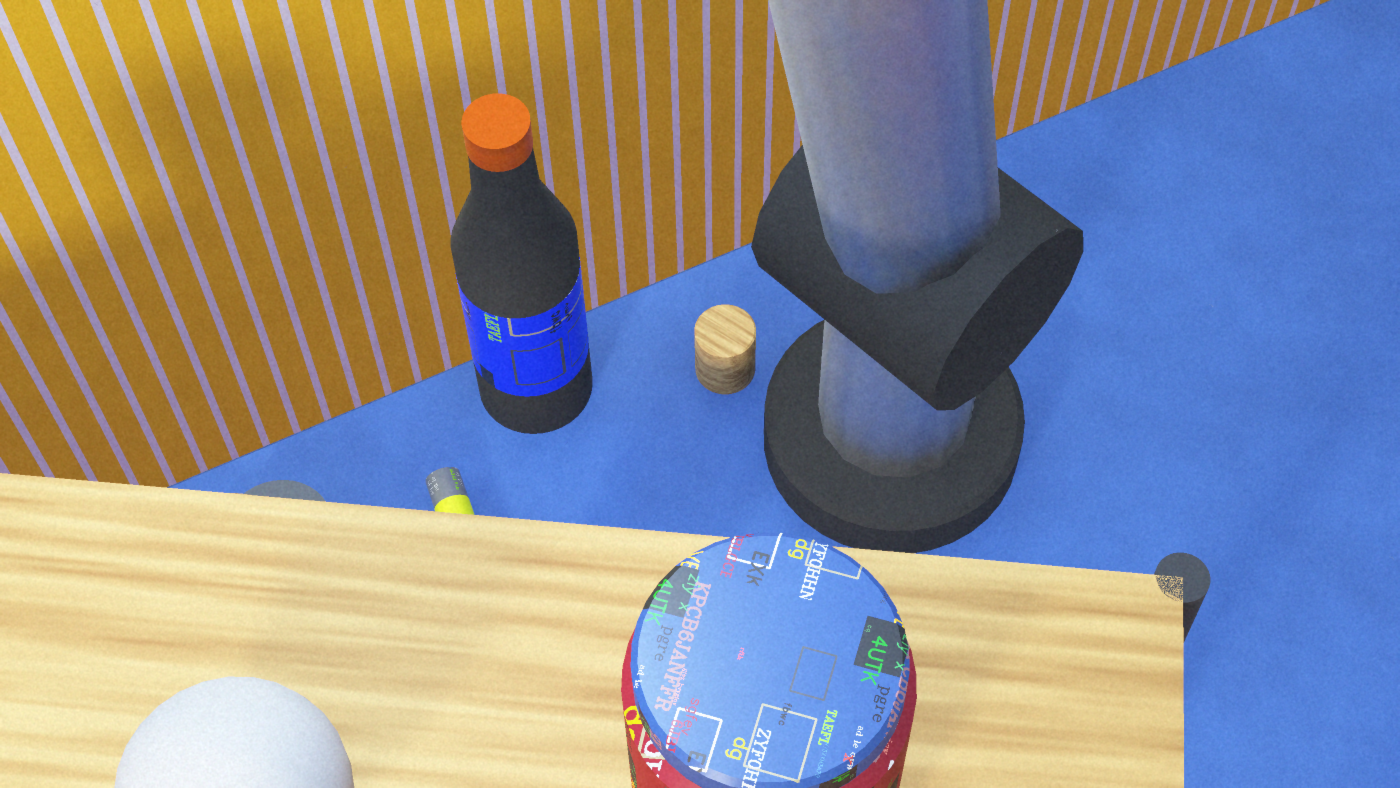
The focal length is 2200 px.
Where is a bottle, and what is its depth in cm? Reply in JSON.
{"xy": [519, 277], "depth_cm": 101.9}
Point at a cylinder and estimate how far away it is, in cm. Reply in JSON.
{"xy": [725, 349], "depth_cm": 112.2}
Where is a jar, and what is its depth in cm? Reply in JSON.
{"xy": [768, 672], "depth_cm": 61.0}
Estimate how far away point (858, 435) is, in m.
1.067
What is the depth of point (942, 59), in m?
0.761
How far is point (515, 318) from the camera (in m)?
1.045
